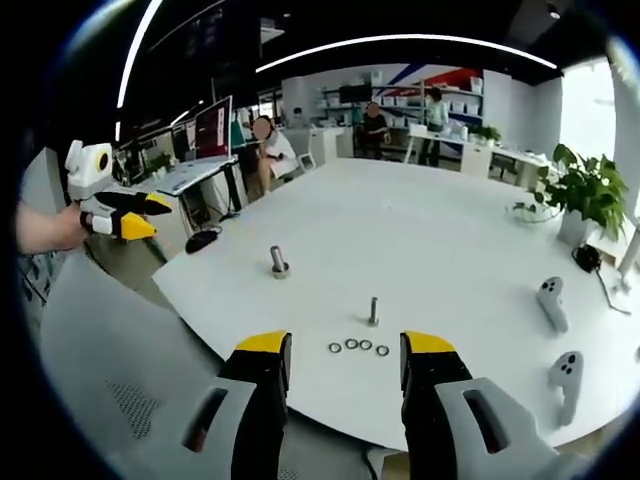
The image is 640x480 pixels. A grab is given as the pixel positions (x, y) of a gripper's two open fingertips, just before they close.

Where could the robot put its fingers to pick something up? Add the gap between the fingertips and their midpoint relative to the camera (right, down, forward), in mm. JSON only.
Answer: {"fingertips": [[363, 316], [382, 309]], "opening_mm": 31, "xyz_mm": [52, 104, 293]}

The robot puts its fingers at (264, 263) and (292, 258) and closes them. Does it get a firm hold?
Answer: Yes

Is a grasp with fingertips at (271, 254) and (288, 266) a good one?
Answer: Yes

